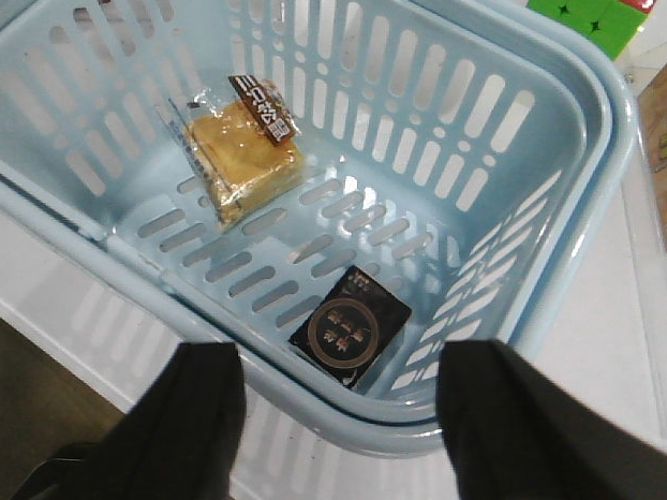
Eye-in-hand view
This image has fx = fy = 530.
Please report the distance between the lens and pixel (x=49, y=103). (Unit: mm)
320 millimeters

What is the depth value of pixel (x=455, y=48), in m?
0.299 meters

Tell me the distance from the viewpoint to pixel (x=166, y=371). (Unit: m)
0.101 meters

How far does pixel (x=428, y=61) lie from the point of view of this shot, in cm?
31.6 centimeters

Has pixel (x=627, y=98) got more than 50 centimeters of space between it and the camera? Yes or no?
No

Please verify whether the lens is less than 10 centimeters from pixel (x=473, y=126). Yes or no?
No

